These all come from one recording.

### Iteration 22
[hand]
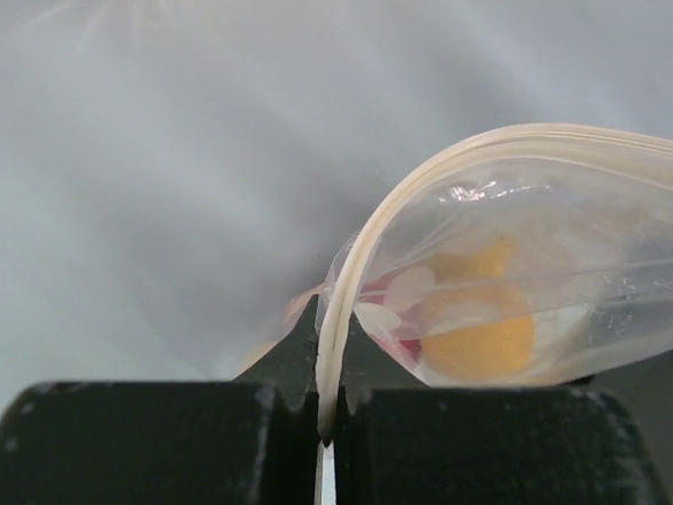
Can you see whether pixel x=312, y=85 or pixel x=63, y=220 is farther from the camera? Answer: pixel x=312, y=85
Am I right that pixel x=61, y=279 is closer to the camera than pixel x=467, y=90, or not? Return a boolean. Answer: true
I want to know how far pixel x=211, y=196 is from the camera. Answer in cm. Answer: 30.9

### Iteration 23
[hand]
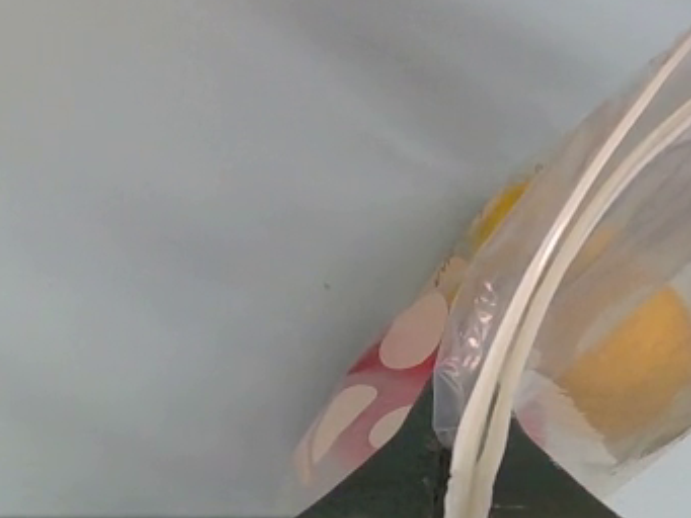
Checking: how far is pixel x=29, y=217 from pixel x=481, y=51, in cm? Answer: 21.3

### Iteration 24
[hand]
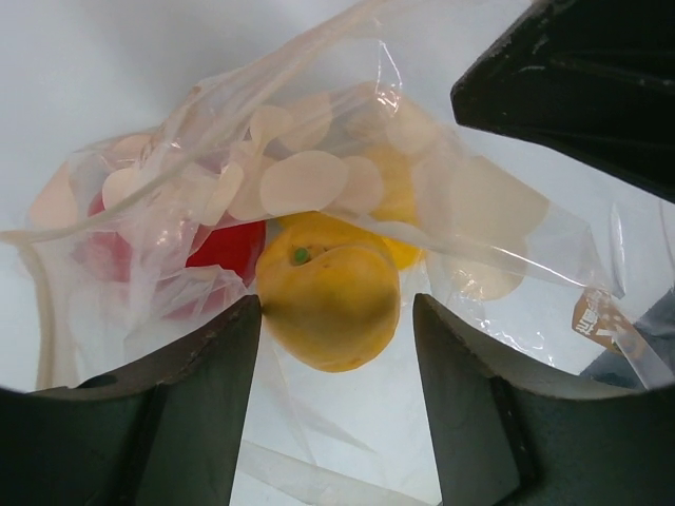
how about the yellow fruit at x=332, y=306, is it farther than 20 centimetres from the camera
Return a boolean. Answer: false
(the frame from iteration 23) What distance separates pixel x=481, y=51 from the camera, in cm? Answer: 38.1
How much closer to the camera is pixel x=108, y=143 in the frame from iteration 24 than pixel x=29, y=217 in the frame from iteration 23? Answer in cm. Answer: 13.1

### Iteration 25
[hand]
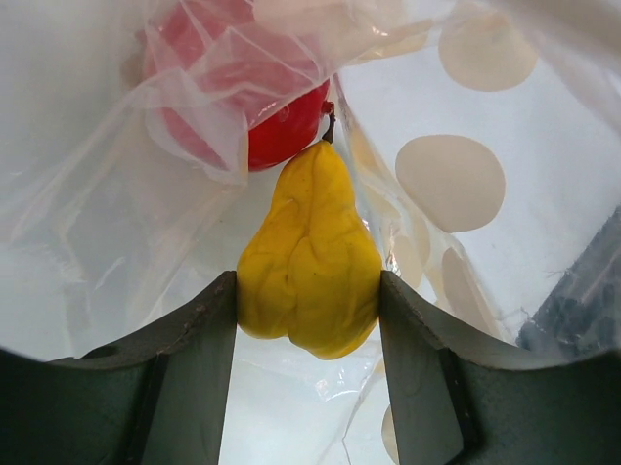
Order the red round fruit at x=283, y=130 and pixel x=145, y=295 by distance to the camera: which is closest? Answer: red round fruit at x=283, y=130
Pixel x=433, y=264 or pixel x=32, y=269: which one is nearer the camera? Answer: pixel x=32, y=269
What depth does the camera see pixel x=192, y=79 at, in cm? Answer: 16.4
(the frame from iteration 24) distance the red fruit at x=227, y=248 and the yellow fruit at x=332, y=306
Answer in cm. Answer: 6.5

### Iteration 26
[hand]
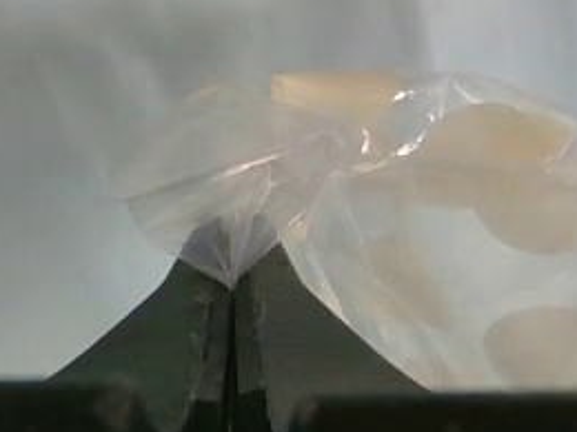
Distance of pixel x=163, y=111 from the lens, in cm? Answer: 16.9
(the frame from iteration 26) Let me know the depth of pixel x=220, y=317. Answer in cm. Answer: 9.9
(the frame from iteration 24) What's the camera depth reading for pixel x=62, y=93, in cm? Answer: 20.9
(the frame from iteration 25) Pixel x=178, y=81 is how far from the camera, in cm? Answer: 16.6
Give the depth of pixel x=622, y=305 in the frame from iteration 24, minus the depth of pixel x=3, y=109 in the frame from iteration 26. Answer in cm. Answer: 11.6
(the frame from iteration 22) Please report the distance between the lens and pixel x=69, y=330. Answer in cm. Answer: 28.1
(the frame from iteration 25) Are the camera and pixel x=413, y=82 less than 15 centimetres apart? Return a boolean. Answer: false
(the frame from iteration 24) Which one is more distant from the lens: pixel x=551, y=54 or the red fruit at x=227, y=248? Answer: red fruit at x=227, y=248
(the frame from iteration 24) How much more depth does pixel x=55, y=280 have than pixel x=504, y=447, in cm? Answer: 14.3
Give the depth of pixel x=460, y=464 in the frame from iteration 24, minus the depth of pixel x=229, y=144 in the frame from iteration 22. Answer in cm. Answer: -21.9
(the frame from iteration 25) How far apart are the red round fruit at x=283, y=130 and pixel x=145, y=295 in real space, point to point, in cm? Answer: 11.0
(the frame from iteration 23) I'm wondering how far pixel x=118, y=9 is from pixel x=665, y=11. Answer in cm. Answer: 26.6
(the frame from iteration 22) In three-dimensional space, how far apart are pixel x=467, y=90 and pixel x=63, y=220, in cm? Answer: 31.1
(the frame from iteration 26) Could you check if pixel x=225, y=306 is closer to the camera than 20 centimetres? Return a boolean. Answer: true
